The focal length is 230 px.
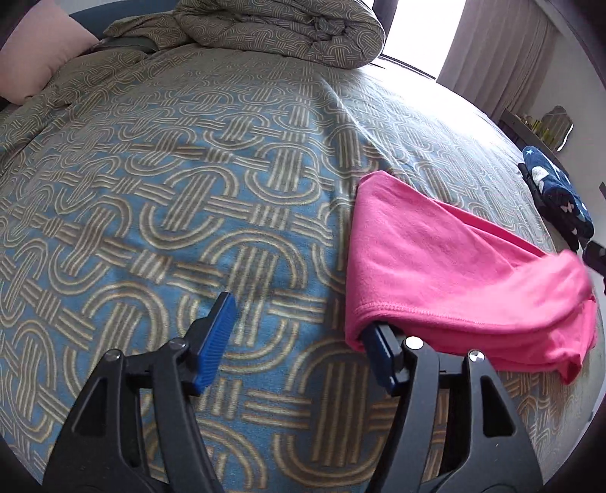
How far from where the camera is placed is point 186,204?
15.6cm

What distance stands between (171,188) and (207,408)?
0.15 m

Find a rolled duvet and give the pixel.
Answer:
(280, 30)

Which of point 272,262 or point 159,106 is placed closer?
point 272,262

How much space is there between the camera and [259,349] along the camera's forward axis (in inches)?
4.24

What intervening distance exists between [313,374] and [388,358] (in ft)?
0.15

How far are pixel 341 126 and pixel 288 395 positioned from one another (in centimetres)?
27.2

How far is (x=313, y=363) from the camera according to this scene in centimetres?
10.9

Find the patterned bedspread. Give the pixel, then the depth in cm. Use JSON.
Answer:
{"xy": [189, 189], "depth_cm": 16.6}

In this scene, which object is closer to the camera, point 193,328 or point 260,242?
point 193,328

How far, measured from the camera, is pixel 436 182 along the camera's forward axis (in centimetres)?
23.7

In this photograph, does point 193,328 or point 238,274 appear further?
point 238,274

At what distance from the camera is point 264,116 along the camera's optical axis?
0.25 m

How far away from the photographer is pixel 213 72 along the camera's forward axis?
0.34 meters

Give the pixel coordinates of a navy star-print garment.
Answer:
(557,193)

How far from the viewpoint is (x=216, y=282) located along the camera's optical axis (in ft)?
0.41

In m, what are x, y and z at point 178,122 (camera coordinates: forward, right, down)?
(0.222, -0.134, -0.137)

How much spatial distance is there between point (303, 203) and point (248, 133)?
0.11 m

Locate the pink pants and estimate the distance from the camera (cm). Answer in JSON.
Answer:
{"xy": [454, 280], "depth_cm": 12.6}

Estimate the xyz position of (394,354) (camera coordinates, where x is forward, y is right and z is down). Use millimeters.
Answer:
(73, 38, 42)

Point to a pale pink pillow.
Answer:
(36, 45)

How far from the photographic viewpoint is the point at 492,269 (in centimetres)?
14.1
